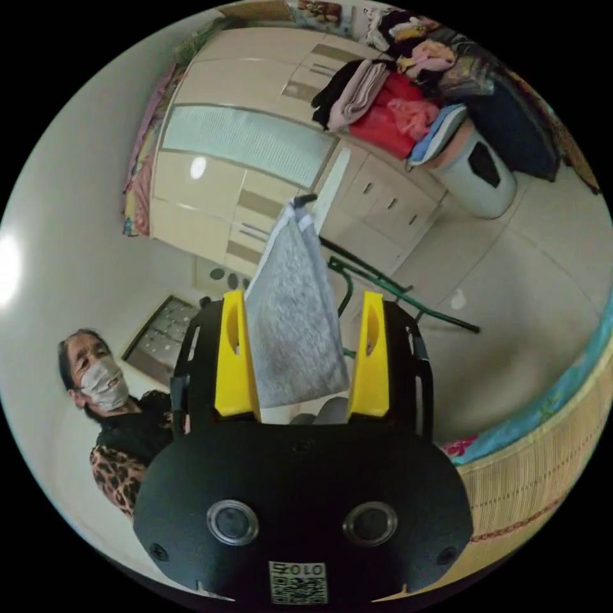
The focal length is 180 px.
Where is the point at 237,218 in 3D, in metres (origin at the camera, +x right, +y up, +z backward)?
(-0.546, 0.748, -1.241)

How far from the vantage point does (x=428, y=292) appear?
0.96 meters

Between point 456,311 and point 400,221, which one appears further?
point 400,221

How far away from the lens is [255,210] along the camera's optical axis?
1.19 metres

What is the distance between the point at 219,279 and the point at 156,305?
49.44 inches

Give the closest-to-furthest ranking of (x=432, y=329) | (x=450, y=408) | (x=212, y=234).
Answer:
1. (x=450, y=408)
2. (x=432, y=329)
3. (x=212, y=234)

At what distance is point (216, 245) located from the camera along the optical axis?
1.43m

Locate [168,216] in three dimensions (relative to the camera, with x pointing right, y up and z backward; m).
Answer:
(-1.308, 0.916, -1.247)

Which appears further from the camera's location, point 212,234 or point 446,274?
point 212,234

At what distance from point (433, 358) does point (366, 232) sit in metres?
0.93

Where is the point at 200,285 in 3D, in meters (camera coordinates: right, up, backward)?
(-1.816, 0.473, -2.713)

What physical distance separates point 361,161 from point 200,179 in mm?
1204

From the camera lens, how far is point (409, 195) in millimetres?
918

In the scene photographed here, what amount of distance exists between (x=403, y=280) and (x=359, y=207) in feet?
2.05

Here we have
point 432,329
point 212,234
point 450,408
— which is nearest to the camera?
point 450,408

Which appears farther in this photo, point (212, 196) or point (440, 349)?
point (212, 196)

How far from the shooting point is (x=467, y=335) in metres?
0.61

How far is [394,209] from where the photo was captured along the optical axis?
1010mm

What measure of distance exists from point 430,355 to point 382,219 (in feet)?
3.02

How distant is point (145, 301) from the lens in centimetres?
231.2

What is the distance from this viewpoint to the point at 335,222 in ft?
3.81

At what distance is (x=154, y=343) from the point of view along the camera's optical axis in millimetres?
2113

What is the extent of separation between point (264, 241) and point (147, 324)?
96.86 inches
